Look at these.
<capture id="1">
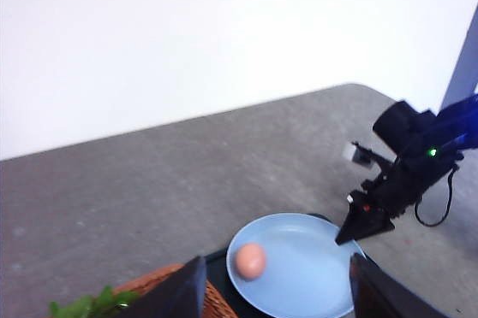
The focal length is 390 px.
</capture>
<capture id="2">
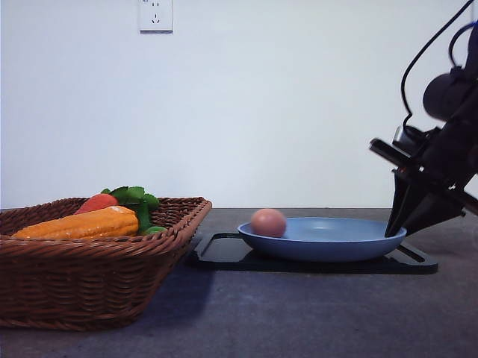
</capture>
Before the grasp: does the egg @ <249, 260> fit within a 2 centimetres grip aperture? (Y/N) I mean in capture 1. N.
